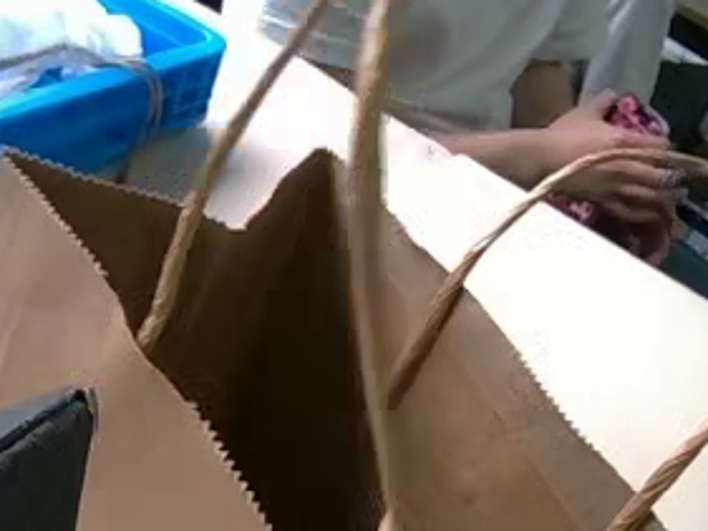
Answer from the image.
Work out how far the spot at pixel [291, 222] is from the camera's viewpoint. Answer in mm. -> 256 mm
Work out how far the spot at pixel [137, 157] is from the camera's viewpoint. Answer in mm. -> 551 mm
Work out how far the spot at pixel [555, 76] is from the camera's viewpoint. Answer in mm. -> 988 mm
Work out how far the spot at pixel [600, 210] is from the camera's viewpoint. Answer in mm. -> 873 mm
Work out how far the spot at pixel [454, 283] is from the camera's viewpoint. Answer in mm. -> 224 mm
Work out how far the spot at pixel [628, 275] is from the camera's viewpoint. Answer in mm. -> 705 mm
